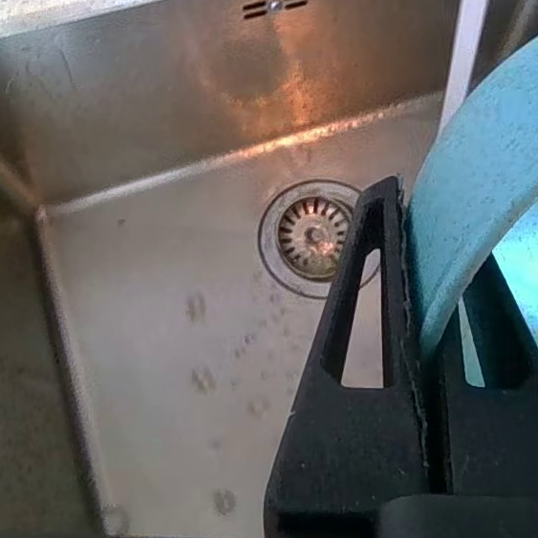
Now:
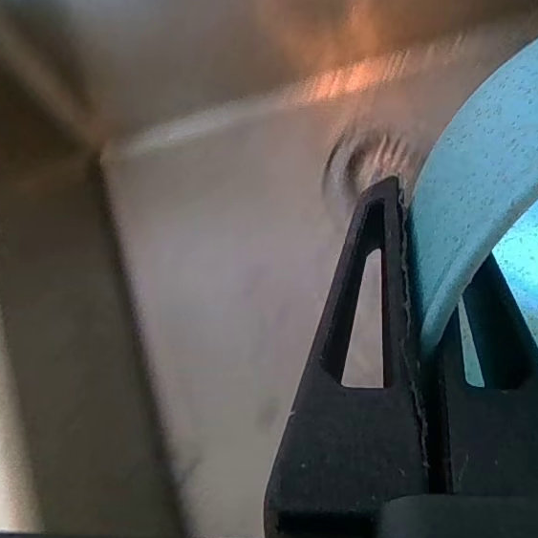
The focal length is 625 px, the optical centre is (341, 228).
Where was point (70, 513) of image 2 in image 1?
out of view
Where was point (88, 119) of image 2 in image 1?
[25, 181]
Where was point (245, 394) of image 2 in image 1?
[180, 450]
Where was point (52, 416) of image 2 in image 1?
out of view
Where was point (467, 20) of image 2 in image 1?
[392, 86]
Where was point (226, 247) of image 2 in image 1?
[163, 304]
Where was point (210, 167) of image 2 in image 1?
[148, 226]
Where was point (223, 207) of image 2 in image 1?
[159, 265]
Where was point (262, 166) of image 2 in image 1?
[199, 225]
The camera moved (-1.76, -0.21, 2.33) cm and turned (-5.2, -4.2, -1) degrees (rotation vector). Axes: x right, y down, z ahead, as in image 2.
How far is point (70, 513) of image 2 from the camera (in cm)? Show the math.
In image 1: out of view, so can't triangulate
Estimated depth ≈ 30.8 cm
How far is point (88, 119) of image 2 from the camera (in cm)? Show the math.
In image 1: (25, 181)
Lens distortion: small
Without the rotation = (25, 181) rotated by (5.2, 4.2, 1) degrees = (79, 121)
Parallax in x = 79 − 88 = -9 px, too small to triangulate
Estimated depth ≈ 53.2 cm
